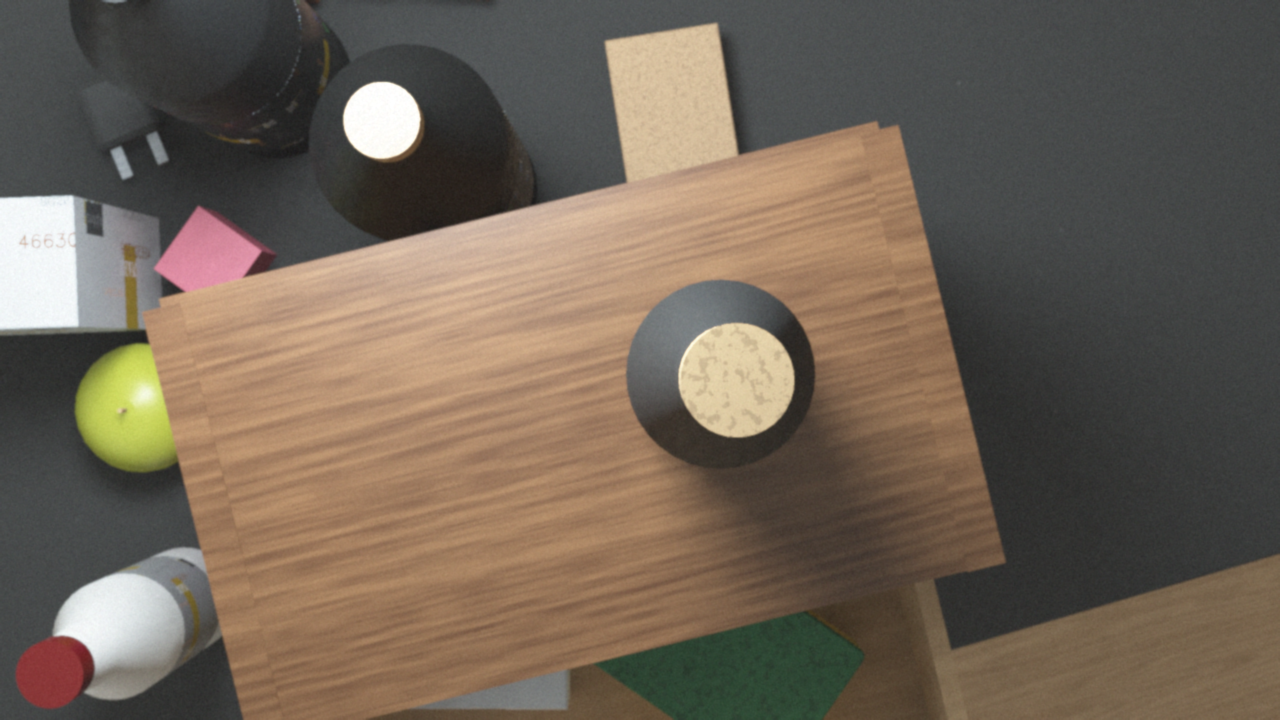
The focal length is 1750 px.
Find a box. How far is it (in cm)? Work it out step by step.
Position in the image: (671, 100)
Edges: (616, 111), (728, 94)
Size in the image = √((728 - 616)² + (111 - 94)²) = 113 px
Real size ≈ 6.3 cm
Distance = focal length · real size / size in the image = 1750 · 6.3 / 113 = 97.6 cm
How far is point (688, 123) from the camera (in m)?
0.976
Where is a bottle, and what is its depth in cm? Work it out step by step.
Position in the image: (124, 632)
Edges: (93, 583), (142, 691)
Size in the image = √((142 - 93)² + (691 - 583)²) = 119 px
Real size ≈ 5.8 cm
Distance = focal length · real size / size in the image = 1750 · 5.8 / 119 = 85.3 cm
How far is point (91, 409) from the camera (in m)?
0.947
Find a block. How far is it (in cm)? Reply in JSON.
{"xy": [212, 253], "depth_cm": 96.5}
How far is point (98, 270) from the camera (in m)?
0.891
